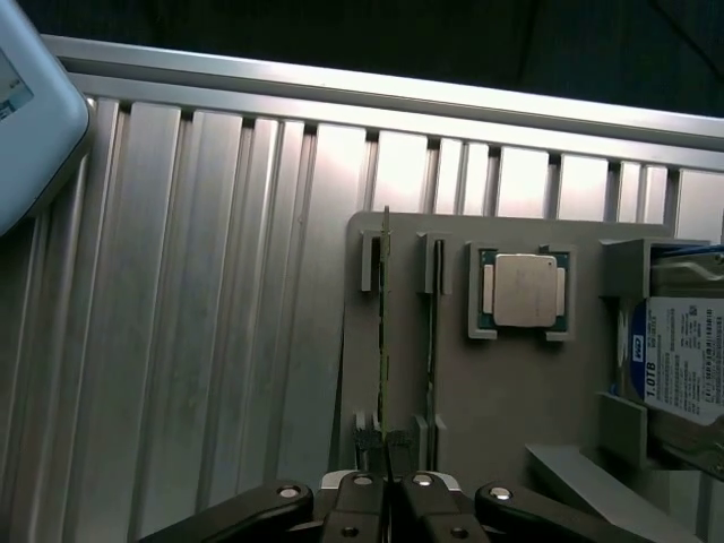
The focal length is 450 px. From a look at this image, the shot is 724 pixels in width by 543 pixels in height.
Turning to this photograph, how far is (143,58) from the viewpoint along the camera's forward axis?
282 mm

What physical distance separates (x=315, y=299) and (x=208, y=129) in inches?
5.05

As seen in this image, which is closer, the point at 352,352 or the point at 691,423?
the point at 691,423

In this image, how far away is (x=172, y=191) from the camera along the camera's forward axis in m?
0.282

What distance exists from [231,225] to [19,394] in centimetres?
16.7

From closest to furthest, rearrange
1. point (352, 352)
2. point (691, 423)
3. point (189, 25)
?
point (691, 423) < point (352, 352) < point (189, 25)

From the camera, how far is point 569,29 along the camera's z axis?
1.185 metres

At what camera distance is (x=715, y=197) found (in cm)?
29.2

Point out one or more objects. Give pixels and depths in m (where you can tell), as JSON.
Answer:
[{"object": "silver ribbed table", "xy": [205, 318], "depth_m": 0.278}, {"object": "dark green ram stick", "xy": [385, 328]}, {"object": "pale grey tray", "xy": [498, 396], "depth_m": 0.274}]

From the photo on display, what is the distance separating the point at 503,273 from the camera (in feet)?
0.865

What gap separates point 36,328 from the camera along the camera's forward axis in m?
0.276

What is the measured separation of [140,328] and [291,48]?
42.14 inches

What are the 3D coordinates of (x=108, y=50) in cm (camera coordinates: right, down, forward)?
(-16.2, -14.5, 28.1)

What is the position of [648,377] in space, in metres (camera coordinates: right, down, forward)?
(0.158, 0.055, 0.242)

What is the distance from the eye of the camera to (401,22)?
116.3 centimetres

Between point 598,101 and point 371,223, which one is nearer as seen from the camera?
point 371,223

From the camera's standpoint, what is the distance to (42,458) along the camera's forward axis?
27.2 centimetres

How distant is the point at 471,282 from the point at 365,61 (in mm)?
1050
